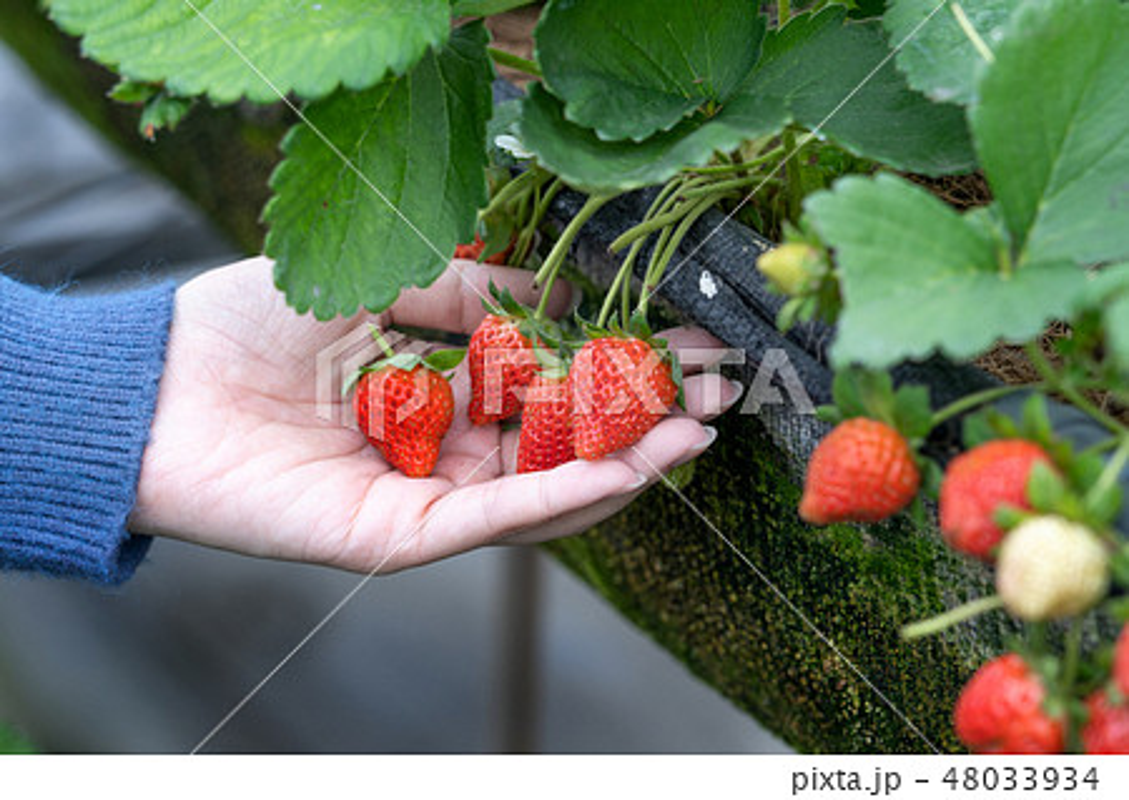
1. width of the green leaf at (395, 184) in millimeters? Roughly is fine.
It's about 67 millimetres across.
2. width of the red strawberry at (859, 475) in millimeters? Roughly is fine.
It's about 33 millimetres across.
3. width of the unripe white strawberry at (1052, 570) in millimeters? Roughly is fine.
It's about 27 millimetres across.
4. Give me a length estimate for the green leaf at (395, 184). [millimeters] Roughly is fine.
Approximately 108 millimetres.
